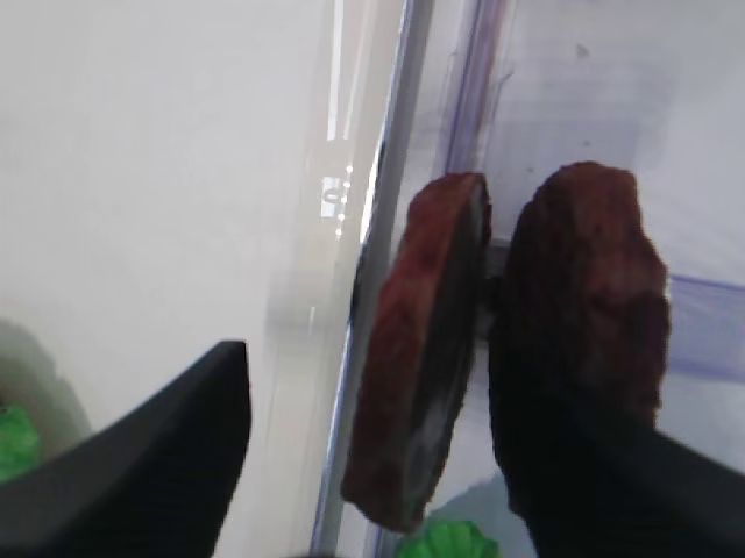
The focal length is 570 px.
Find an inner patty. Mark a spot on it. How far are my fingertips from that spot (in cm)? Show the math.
Where the fingertips would meet: pixel (373, 377), depth ≈ 12.2 cm
Inner patty: pixel (414, 348), depth ≈ 11.3 cm
Ahead = object depth - fingertip depth = 11.3 - 12.2 = -0.9 cm
Right of the fingertips ≈ 0.8 cm
Down from the fingertips ≈ -0.8 cm
Straight-line distance = √(ahead² + right² + down²) = √((-0.9)² + 0.8² + (-0.8)²) = 1.4 cm
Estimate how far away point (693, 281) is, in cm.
19.9
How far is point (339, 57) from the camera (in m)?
0.188
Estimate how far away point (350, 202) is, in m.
0.195
